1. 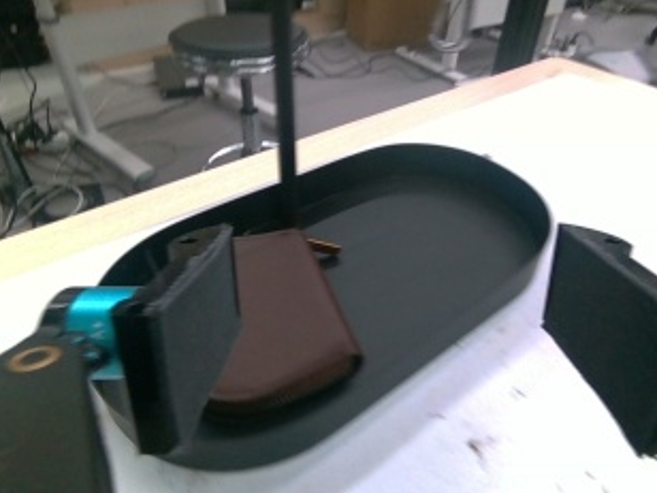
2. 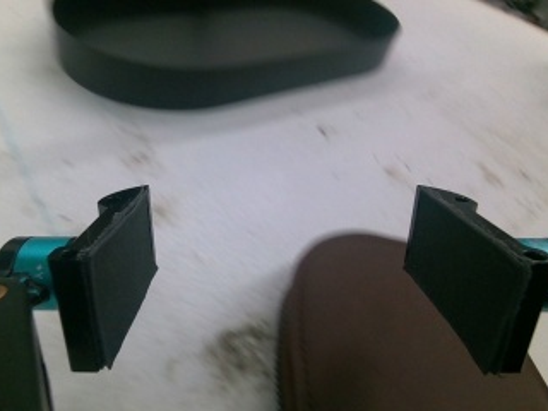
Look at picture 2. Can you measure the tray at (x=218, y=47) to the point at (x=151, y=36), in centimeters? The distance is about 5.2cm.
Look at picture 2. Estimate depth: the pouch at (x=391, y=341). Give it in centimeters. It's roughly 13.6cm from the lens.
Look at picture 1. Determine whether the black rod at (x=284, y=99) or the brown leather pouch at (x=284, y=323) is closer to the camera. The brown leather pouch sits closer.
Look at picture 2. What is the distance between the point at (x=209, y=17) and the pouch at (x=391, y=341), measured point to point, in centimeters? Around 30.6cm.
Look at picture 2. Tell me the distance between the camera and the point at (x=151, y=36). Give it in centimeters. The camera is 28.2cm from the point at (x=151, y=36).
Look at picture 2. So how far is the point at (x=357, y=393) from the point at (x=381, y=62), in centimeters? I get 28.1cm.
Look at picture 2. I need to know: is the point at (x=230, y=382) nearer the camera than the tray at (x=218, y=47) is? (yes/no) yes
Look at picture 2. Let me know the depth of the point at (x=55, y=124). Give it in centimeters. It's roughly 19.6cm from the lens.
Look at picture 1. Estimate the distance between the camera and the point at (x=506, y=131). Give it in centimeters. 45.4cm from the camera.
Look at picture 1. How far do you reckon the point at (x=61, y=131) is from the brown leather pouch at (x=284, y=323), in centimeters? It's about 178.7cm.
